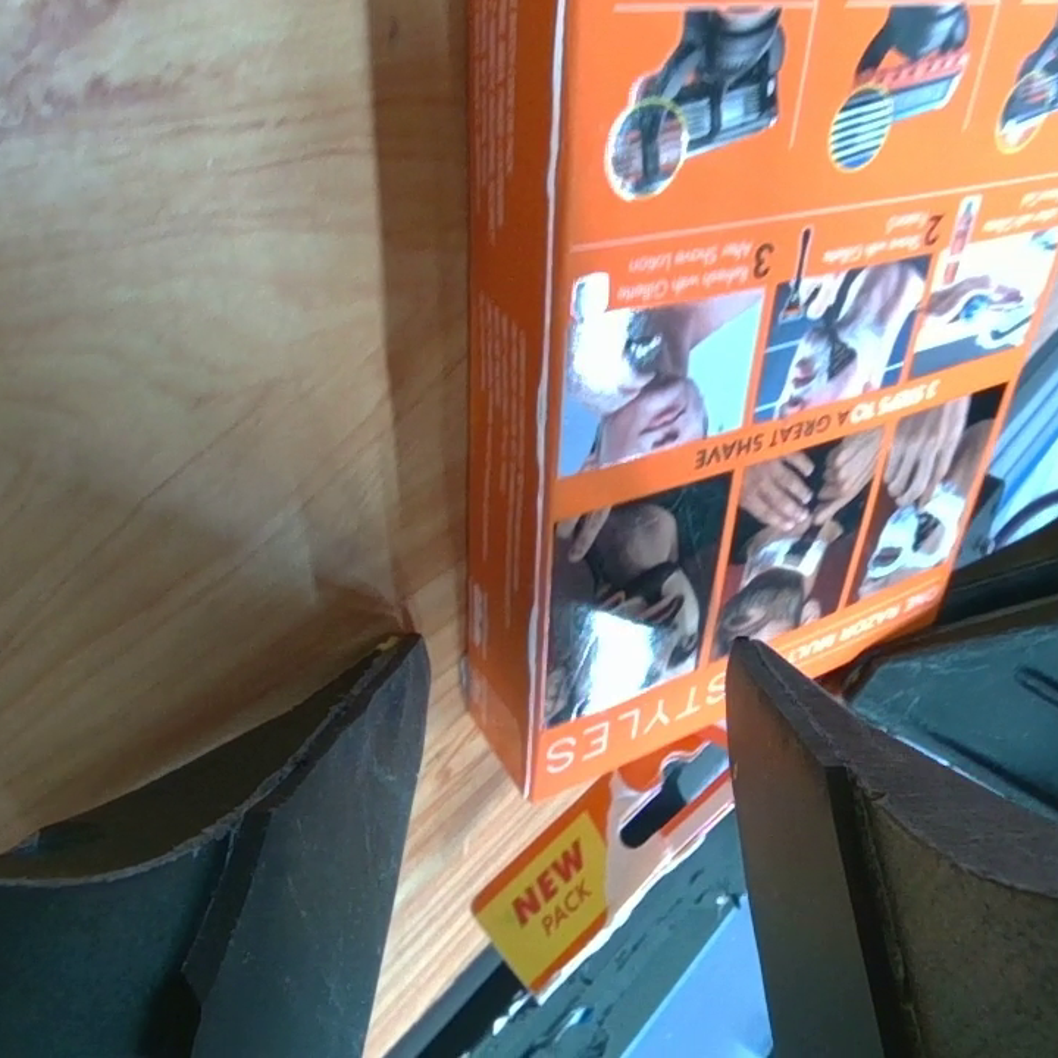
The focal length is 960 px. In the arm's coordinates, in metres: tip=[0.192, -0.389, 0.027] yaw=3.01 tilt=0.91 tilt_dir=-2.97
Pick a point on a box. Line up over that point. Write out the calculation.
Box: pixel (779, 178)
Spot straight below the gripper: (570, 659)
Offset right in the picture: about 0.024 m
Offset up in the picture: about 0.071 m
Picture right, in the arm's axes = (cos(yaw), sin(yaw)) = (cos(3.01), sin(3.01)) = (-0.991, 0.131)
Picture up, in the arm's axes = (-sin(yaw), cos(yaw)) = (-0.131, -0.991)
Move = offset right * picture right + offset up * picture up = 0.024 * (-0.991, 0.131) + 0.071 * (-0.131, -0.991) = (-0.033, -0.067) m
Target = tip + move = (0.192, -0.389) + (-0.033, -0.067) = (0.159, -0.456) m
Length of the move = sqrt((-0.033)^2 + (-0.067)^2) = 0.075 m
Lined up to begin with (within 0.02 m)? 0.075 >= 0.02, so no
